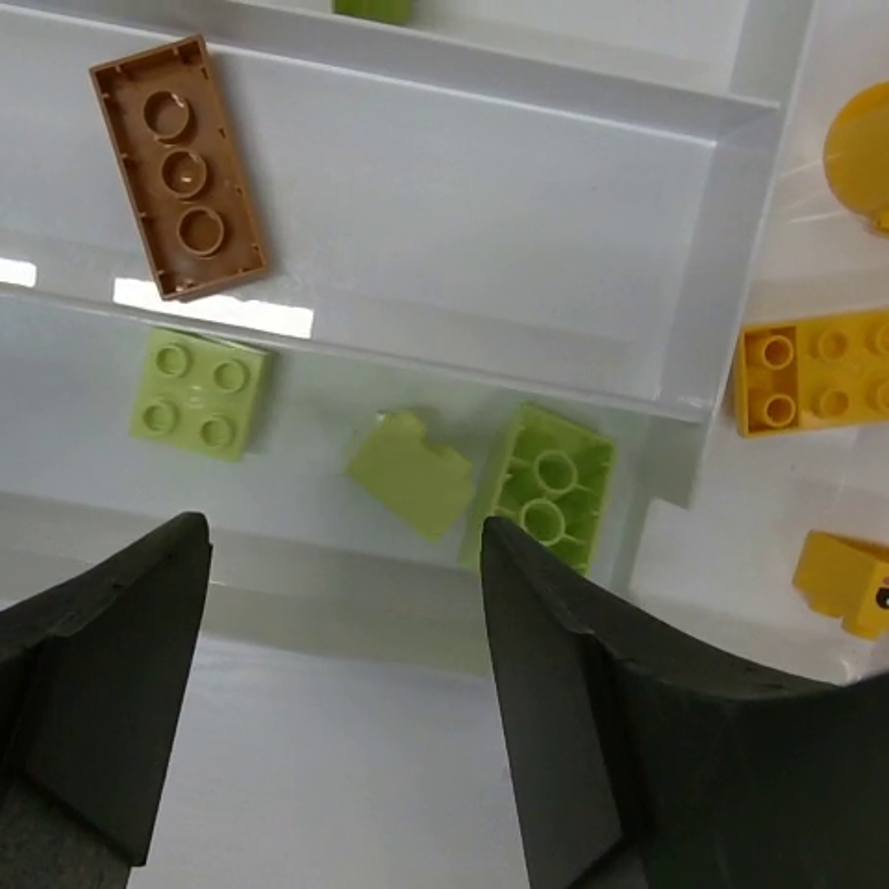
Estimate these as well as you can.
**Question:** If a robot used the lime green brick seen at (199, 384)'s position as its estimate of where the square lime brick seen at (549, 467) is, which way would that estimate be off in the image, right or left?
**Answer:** left

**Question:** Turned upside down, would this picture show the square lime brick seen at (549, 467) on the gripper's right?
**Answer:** no

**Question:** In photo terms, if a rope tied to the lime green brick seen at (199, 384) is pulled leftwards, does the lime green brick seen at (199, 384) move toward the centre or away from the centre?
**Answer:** away from the centre

